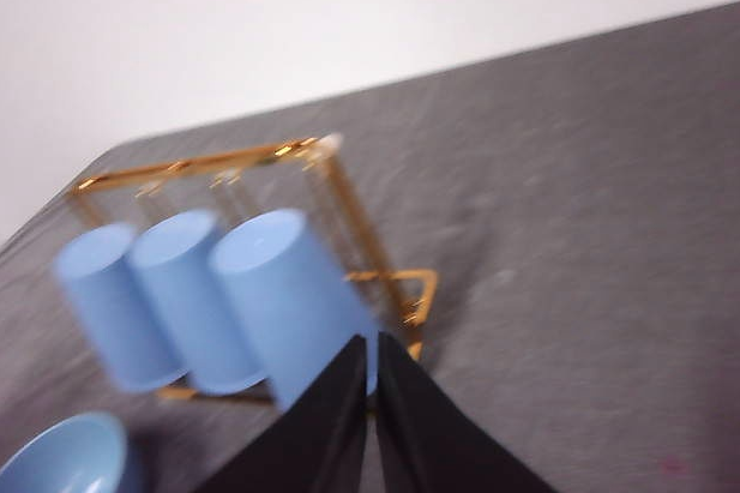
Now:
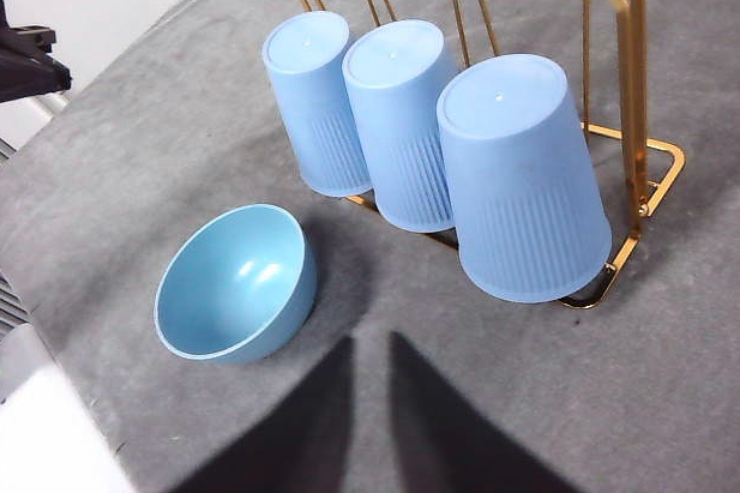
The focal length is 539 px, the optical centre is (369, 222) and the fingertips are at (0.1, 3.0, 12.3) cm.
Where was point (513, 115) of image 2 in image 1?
[271, 247]
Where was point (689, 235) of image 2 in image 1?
[453, 329]
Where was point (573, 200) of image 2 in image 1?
[344, 306]
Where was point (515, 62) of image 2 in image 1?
[267, 216]
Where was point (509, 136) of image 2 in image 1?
[270, 259]
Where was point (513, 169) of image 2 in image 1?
[285, 286]
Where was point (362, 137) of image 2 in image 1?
[164, 316]
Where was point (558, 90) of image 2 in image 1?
[299, 223]
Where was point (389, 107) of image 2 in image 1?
[179, 276]
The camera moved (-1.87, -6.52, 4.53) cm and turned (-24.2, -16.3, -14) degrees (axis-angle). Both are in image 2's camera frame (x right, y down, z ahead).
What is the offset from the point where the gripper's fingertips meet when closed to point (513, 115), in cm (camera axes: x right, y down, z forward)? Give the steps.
In image 1: (271, 247)
Lens distortion: small
With the camera's turn undone = (271, 247) rotated by (24.2, 16.3, 14) degrees = (451, 4)
Disparity in y = 4 - 115 = -111 px
Pixels from centre = 4 - 222 = -218 px
Depth = (focal length · move down - pixels from centre · move ahead) / disparity = (539 · (-6.52) - (-218) · 4.53) / (-111) = (-3514.28 - (-987.54)) / (-111) = -2526.74 / (-111) = 22.8 cm
Right of the camera = (x - centre x) · depth / focal length = (513 - 369) · 22.8 / 539 = 6.1 cm
Down from the camera = (y - centre y) · depth / focal length = (115 - 222) · 22.8 / 539 = -4.5 cm
Offset = (right, down, depth) - fingertips = (6.1, -4.5, 22.8) - (0.1, 3.0, 12.3) = (6.0, -7.5, 10.5) cm
Is that point where the fingertips would close? no
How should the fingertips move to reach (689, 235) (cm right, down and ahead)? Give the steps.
In image 1: (453, 329)
Lens distortion: small
With the camera's turn undone = (453, 329) rotated by (24.2, 16.3, 14) degrees = (620, 137)
Disparity in y = 137 - 235 = -98 px
Pixels from centre = 137 - 222 = -85 px
Depth = (focal length · move down - pixels from centre · move ahead) / disparity = (539 · (-6.52) - (-85) · 4.53) / (-98) = (-3514.28 - (-385.05)) / (-98) = -3129.23 / (-98) = 31.9 cm
Right of the camera ≈ 18.8 cm
Down from the camera ≈ 0.8 cm
Offset = (right, down, depth) - fingertips = (18.8, 0.8, 31.9) - (0.1, 3.0, 12.3) = (18.7, -2.2, 19.6) cm
Is that point where the fingertips would close? no
